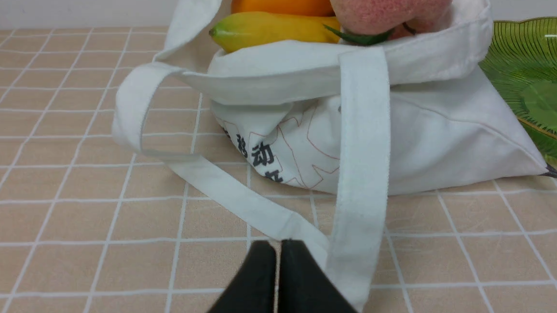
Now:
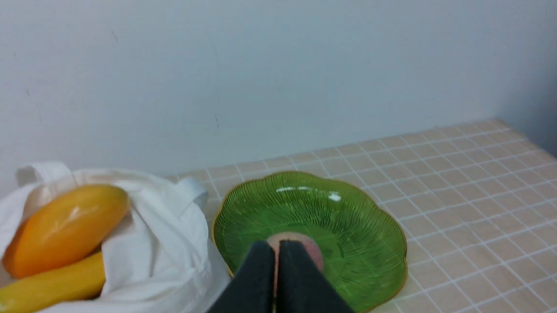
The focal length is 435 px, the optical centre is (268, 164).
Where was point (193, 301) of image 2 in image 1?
[464, 58]
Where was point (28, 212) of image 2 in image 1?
out of view
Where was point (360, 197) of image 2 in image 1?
out of view
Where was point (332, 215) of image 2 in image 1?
out of view
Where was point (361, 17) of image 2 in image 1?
out of view
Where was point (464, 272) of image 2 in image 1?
out of view
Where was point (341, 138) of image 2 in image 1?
out of view
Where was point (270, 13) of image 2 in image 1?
out of view
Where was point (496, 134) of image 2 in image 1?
out of view
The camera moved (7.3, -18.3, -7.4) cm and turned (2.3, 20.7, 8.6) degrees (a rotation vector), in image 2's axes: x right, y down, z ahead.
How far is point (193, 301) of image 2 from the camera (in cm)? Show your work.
In image 1: (464, 58)
Lens distortion: small
Corrected for the turn = (464, 58) rotated by (-2.3, -20.7, -8.6) degrees = (280, 70)
Disparity in y = 70 - 301 = -231 px
Pixels from centre = 70 - 164 = -94 px
Depth = (focal length * move down - pixels from centre * move ahead) / disparity = (435 * (-18.3) - (-94) * (-7.4)) / (-231) = (-7960.5 - 695.6) / (-231) = -8656.1 / (-231) = 37.5 cm
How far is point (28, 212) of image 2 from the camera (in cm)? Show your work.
In image 1: out of view, so can't triangulate
Depth by eye: about 39.9 cm
